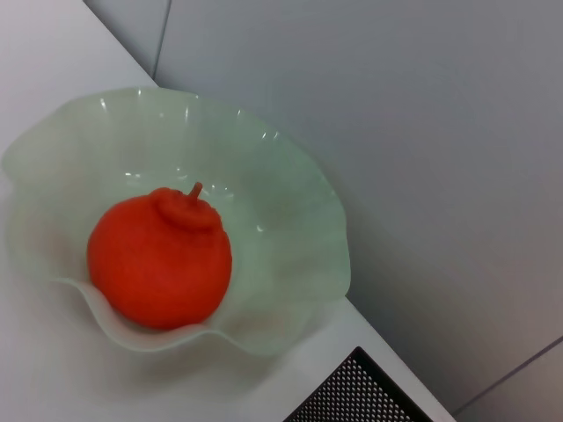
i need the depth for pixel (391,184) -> It's 37.1 centimetres away.
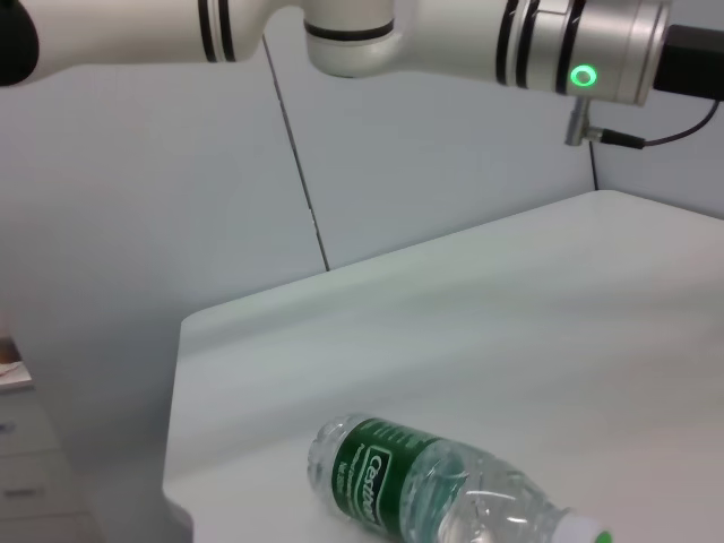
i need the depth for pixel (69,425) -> It's 89.7 centimetres away.
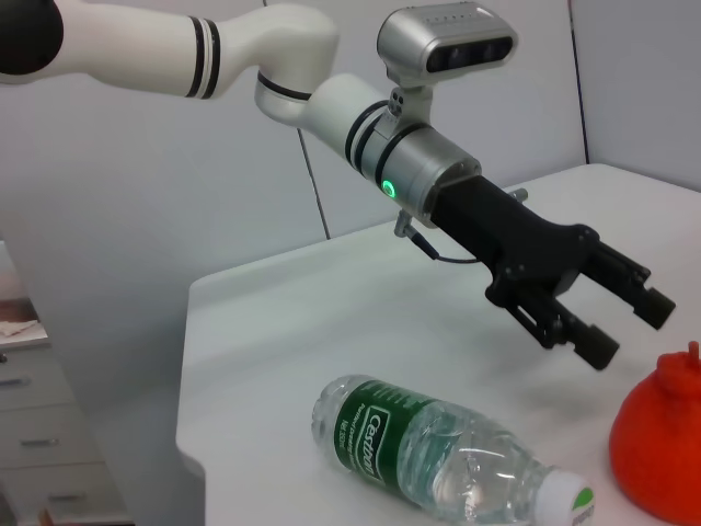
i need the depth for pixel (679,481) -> It's 33.2 centimetres away.
